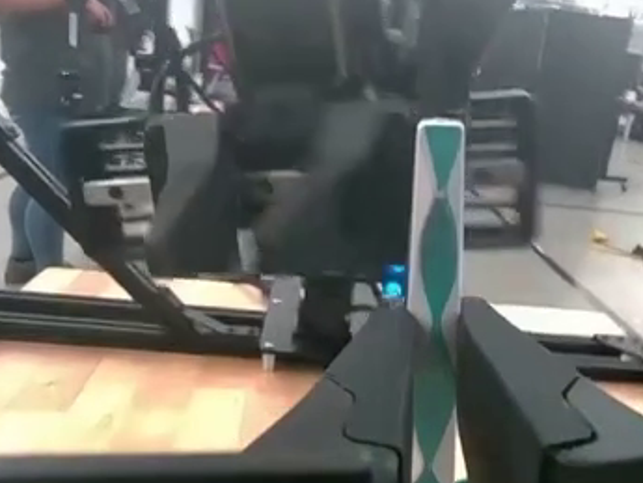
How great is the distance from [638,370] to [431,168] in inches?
25.38

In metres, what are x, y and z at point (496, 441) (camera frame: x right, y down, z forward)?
(0.023, 0.026, 0.078)

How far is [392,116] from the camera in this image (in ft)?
0.688

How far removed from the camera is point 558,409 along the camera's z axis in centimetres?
6.8

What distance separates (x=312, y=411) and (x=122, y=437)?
458 mm

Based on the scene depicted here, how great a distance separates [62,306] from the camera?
0.643m

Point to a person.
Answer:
[38,12]

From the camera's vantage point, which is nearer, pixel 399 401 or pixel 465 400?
pixel 399 401

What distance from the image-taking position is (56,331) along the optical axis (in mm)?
609

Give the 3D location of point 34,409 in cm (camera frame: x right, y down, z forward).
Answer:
(-22.7, 13.4, 50.6)

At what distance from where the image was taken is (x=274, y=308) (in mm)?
663

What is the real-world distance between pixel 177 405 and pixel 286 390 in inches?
3.80

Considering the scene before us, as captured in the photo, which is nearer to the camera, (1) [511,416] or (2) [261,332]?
(1) [511,416]

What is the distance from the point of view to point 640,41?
4356mm

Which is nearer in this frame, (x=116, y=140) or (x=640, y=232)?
(x=116, y=140)

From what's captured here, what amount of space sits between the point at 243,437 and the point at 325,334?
149 mm

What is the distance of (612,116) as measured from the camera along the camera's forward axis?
4550 millimetres

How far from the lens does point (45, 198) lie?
22.49 inches
